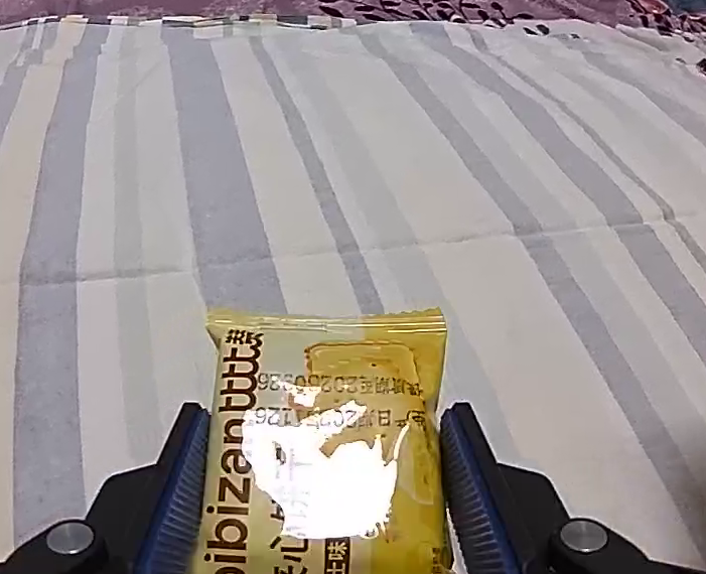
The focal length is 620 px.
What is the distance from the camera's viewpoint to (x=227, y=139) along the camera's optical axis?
13.89 inches

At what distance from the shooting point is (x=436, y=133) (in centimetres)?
38.5

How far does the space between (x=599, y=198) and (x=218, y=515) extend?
0.317 m

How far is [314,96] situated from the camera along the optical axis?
40.5cm

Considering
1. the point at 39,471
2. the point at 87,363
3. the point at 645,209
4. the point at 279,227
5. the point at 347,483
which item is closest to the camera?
the point at 347,483

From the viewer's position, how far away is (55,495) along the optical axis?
0.192 m

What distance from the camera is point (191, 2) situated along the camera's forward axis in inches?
25.52

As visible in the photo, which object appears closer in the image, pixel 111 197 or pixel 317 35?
pixel 111 197

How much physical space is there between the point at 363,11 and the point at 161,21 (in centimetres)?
24.0

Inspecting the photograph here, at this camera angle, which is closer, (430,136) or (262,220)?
(262,220)

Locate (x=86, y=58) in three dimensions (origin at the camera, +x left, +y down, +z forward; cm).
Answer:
(21.0, -18.0, 43.5)

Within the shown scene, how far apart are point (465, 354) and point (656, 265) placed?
141 millimetres

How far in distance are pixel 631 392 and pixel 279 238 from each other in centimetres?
18.0

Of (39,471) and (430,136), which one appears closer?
(39,471)

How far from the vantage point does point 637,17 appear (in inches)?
33.49

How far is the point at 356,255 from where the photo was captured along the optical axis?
0.295 meters

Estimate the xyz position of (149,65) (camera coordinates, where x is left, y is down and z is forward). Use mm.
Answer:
(150, -164, 424)

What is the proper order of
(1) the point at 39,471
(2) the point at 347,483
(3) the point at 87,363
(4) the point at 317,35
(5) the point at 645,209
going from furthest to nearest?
(4) the point at 317,35 > (5) the point at 645,209 > (3) the point at 87,363 > (1) the point at 39,471 > (2) the point at 347,483

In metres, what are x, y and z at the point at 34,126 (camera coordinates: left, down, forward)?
(0.204, -0.103, 0.352)

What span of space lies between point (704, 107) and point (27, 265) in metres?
0.561

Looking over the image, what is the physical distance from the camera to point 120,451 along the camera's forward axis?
209 millimetres

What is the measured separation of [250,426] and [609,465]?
173mm

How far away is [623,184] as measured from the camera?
0.371 meters
